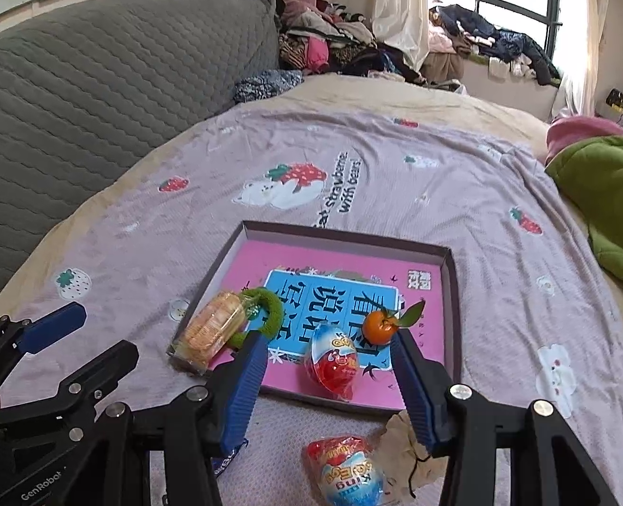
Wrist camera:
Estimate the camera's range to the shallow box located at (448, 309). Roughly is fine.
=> 32 cm.
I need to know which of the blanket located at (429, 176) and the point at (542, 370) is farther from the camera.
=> The blanket located at (429, 176).
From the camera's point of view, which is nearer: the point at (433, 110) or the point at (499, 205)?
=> The point at (499, 205).
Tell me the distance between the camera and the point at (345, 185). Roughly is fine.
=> 52 cm.
